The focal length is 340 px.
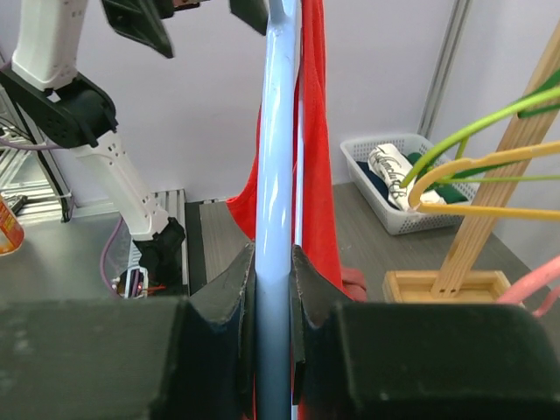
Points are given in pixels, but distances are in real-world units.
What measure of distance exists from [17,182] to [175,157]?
0.507 meters

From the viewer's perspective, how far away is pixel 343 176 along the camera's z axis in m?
1.049

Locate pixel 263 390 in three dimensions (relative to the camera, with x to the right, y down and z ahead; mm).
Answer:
(-5, 53, 100)

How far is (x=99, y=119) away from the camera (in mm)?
506

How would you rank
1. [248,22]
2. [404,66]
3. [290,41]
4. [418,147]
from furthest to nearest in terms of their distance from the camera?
[418,147] > [404,66] > [248,22] > [290,41]

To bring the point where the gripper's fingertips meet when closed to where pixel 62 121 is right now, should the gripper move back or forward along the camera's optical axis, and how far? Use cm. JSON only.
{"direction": "forward", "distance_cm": 31.8}

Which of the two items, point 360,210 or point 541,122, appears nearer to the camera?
point 541,122

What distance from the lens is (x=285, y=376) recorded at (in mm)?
101

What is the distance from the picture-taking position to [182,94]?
0.816 meters

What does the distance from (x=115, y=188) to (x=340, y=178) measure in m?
0.666

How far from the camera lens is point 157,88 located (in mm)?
793

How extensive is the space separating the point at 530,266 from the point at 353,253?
0.394 metres

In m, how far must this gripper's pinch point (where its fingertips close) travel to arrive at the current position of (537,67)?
0.447

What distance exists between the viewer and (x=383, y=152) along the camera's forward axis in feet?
3.024

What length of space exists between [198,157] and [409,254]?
0.592 m

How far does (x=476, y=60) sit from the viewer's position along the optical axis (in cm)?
81.7

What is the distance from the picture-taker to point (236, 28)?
748 mm

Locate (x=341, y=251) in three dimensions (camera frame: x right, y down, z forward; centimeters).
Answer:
(14.0, 9.7, 79.7)

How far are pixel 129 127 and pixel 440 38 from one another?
81.5 cm

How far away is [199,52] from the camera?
0.765 metres

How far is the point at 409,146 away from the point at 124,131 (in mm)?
792

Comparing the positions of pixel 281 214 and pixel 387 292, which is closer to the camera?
pixel 281 214

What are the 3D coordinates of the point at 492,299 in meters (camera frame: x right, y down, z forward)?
(0.424, 0.181, 0.683)

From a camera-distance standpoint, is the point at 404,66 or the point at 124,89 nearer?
the point at 124,89

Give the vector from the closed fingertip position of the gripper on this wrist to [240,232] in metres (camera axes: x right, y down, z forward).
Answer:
(-0.099, 0.038, 0.699)

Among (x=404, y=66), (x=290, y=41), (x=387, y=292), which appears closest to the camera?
(x=290, y=41)

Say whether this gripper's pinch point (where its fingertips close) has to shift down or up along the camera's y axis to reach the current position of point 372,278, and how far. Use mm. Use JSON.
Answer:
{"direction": "down", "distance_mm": 131}
